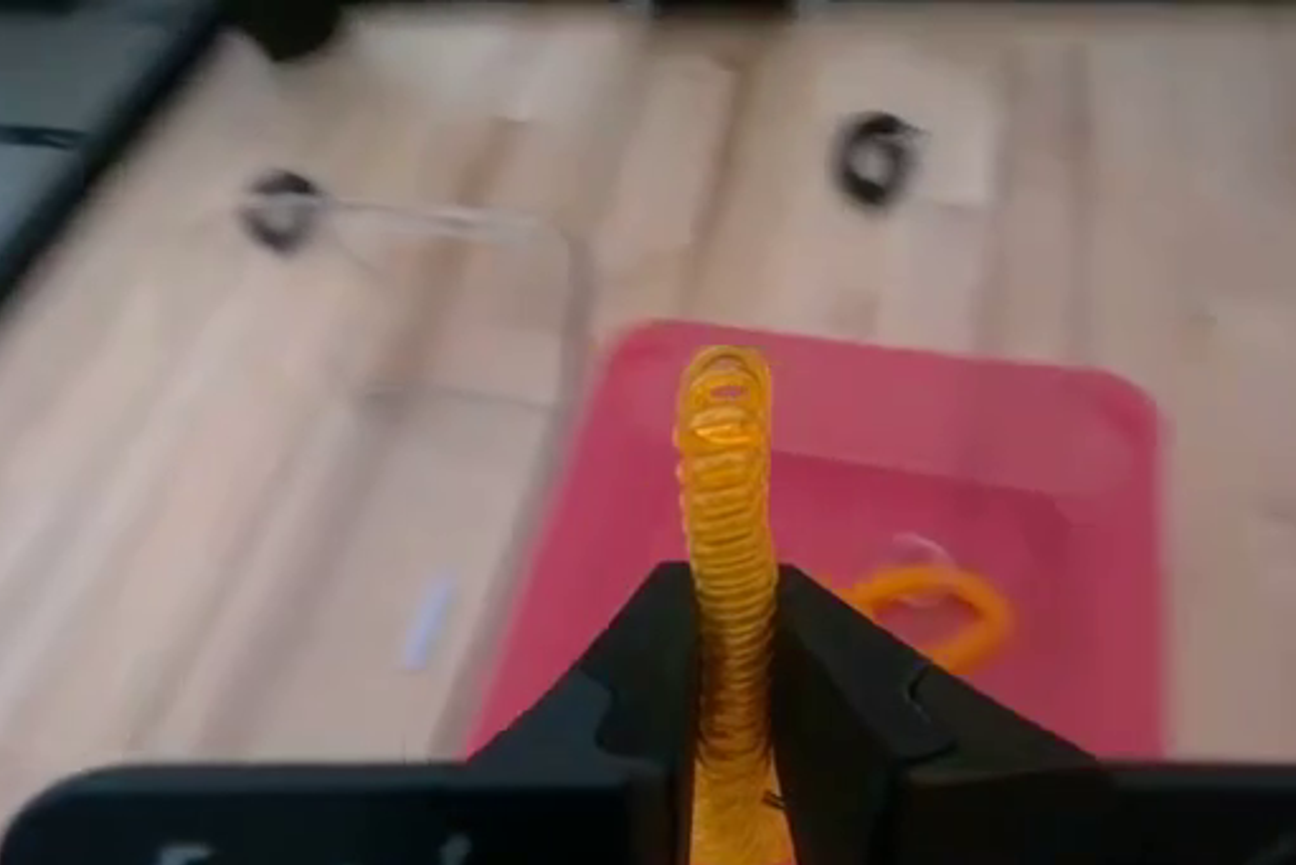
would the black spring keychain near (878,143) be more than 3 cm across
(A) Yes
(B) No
(A) Yes
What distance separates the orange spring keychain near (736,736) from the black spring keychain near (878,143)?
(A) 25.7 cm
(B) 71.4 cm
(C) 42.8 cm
(C) 42.8 cm
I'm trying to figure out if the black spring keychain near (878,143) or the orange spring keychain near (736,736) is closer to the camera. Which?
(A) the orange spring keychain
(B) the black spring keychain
(A) the orange spring keychain
